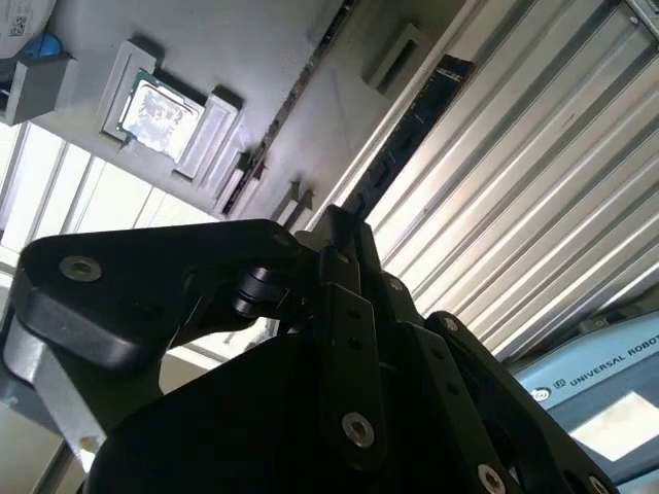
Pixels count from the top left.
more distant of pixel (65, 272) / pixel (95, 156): pixel (95, 156)
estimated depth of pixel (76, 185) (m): 0.26
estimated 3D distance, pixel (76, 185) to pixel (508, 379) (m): 0.27
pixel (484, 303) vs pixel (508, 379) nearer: pixel (508, 379)
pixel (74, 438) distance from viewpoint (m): 0.06
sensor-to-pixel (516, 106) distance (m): 0.24
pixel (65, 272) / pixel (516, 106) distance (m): 0.25
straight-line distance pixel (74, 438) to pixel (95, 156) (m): 0.23
